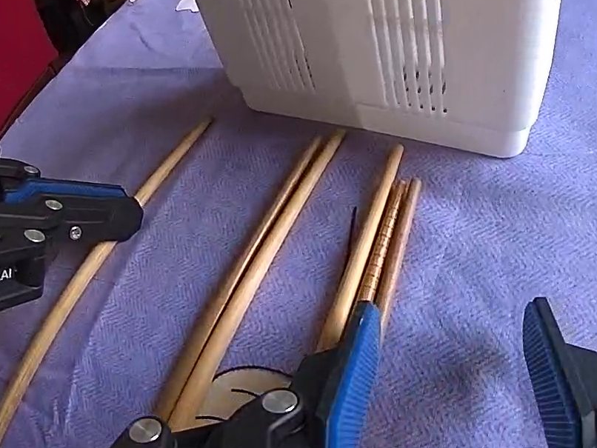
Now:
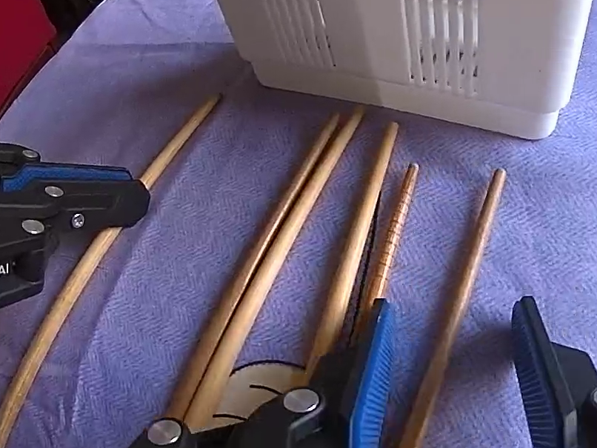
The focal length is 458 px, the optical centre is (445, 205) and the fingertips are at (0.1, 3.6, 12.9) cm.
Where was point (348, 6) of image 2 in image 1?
[325, 32]
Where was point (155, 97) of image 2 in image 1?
[150, 119]
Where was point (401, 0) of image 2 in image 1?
[372, 27]
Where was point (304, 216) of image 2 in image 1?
[285, 231]
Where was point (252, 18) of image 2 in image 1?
[240, 46]
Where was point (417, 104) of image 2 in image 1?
[393, 125]
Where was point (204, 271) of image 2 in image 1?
[192, 282]
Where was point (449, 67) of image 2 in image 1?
[420, 90]
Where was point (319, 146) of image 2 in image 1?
[302, 165]
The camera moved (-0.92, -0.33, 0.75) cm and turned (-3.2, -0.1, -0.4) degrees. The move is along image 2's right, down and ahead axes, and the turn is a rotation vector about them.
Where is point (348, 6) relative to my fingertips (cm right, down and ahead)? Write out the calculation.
Match in image 1: (325, 32)
Lens distortion: noticeable, but triangulation still works here
Without the rotation = (325, 32) rotated by (3.2, 0.1, 0.4) degrees = (324, 1)
Shift in x = 324 - 348 = -24 px
Pixels from centre = 324 - 445 = -121 px
Depth = (focal length * move right - pixels from centre * move ahead) / shift = (458 * (-0.92) - (-121) * 0.75) / (-24) = (-421.36 - (-90.75)) / (-24) = -330.61 / (-24) = 13.8 cm
Right of the camera ≈ -3.2 cm
Down from the camera ≈ -6.6 cm
Offset = (right, down, depth) - fingertips = (-3.2, -6.6, 13.8) - (0.1, 3.6, 12.9) = (-3.3, -10.2, 0.9) cm
Between the fingers? no
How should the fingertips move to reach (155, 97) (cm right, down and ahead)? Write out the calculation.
Match in image 1: (150, 119)
Lens distortion: too large to triangulate
Depth by eye ≈ 18.9 cm
Right of the camera ≈ -14.4 cm
Down from the camera ≈ -5.4 cm
Offset = (right, down, depth) - fingertips = (-14.4, -5.4, 18.9) - (0.1, 3.6, 12.9) = (-14.5, -9.0, 6.0) cm
Between the fingers? no
